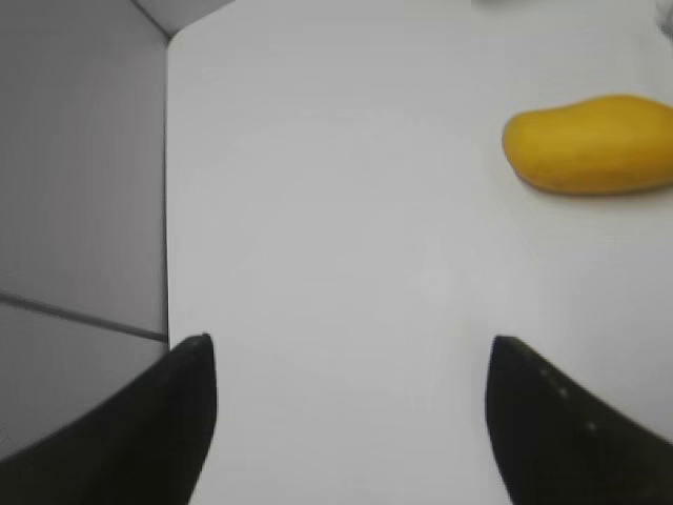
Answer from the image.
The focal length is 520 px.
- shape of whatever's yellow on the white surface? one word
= Oblong
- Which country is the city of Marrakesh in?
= Morocco
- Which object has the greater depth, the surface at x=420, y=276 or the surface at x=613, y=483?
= surface at x=420, y=276
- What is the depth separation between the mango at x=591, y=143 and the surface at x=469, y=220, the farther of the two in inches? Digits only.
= 3
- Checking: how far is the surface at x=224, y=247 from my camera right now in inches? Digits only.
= 19
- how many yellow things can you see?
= There is one yellow thing in view.
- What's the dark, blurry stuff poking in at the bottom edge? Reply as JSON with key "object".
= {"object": "gripper fingers"}
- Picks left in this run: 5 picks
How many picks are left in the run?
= 5 picks
